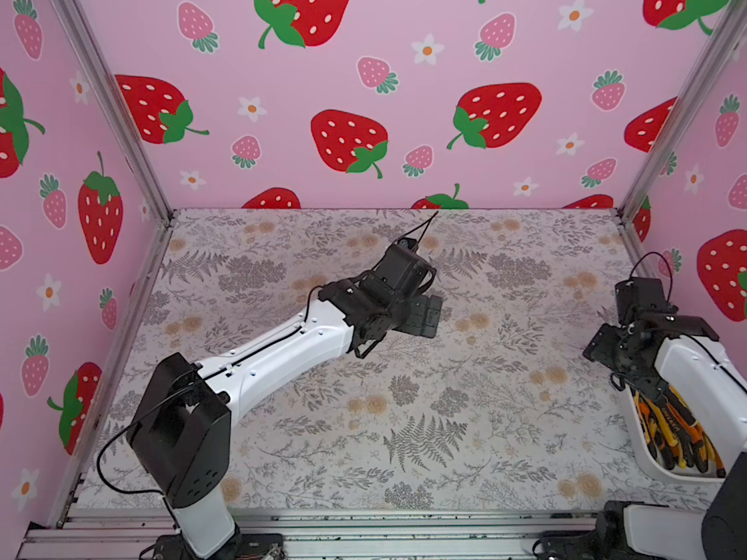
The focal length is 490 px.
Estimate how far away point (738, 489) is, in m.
0.43
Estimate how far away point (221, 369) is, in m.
0.48
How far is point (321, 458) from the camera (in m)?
0.85
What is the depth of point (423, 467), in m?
0.84
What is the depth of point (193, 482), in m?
0.46
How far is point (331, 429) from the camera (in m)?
0.89
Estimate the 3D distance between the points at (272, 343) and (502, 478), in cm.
53.8
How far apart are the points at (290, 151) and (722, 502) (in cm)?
98.1
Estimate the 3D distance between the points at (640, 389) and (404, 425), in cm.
39.6
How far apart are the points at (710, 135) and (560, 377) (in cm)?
56.5
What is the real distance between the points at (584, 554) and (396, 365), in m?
0.43
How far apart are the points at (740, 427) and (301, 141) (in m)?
0.93
